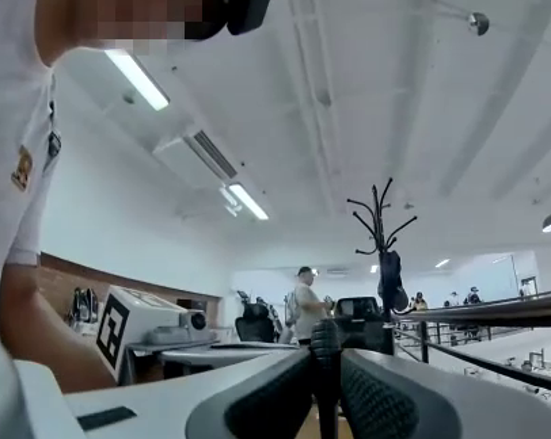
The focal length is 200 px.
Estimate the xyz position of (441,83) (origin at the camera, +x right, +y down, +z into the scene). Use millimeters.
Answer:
(2241, -2097, 2138)

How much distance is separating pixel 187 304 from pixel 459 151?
6057mm

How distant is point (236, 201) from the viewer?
13.030 feet

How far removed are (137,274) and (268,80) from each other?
3.704m

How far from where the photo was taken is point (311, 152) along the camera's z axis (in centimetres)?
368.7

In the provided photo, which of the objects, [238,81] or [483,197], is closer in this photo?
[238,81]

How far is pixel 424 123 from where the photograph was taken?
9.188ft

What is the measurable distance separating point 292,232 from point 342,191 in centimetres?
171.5

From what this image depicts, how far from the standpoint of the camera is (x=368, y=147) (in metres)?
3.504

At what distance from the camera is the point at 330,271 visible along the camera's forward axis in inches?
202.28

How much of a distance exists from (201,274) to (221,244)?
1.075 metres

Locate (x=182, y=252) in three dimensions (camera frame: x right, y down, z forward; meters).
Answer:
(-2.035, 0.678, 4.429)

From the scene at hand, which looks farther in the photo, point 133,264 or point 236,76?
point 133,264

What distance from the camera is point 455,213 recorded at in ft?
13.273

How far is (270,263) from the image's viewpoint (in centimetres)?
537.6

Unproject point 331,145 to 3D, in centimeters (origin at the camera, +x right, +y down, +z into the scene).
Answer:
(92.2, -128.9, 339.5)

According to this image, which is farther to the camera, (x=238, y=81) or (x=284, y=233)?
(x=284, y=233)

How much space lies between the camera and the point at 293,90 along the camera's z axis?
2731 mm

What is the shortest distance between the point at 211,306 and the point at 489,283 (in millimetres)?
7670

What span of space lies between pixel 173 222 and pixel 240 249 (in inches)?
79.63

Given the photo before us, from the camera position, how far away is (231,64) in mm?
2486
